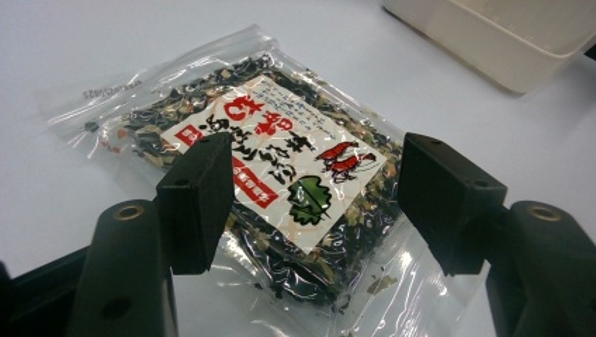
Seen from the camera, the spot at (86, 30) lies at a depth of 260 mm.
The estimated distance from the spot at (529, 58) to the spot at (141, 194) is 357 mm.
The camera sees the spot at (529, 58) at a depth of 293 mm.
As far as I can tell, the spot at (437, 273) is 184 mm from the camera.
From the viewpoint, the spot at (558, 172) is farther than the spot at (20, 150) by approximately 87 mm.
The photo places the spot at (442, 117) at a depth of 282 mm.
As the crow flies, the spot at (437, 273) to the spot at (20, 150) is 261 mm.
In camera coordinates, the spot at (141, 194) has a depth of 177 mm.
